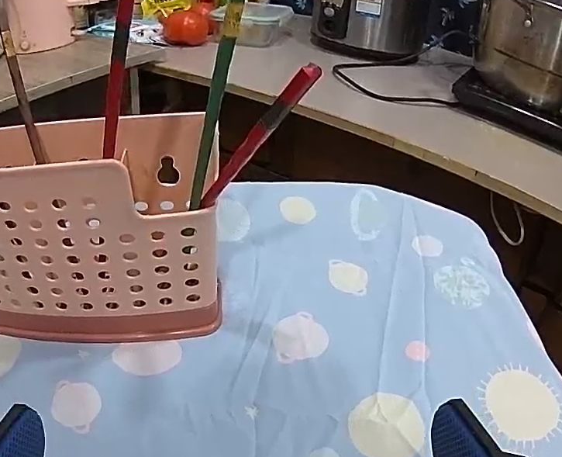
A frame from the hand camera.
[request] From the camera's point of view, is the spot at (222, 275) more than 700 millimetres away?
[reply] No.
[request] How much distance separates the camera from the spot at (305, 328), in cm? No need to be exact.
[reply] About 35 centimetres.
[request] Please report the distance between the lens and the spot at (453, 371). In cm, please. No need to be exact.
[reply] About 32 centimetres.
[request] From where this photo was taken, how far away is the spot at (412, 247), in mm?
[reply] About 429 millimetres.
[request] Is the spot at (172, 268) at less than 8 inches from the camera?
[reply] No.
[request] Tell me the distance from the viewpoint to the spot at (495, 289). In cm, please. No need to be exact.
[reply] About 39 centimetres.
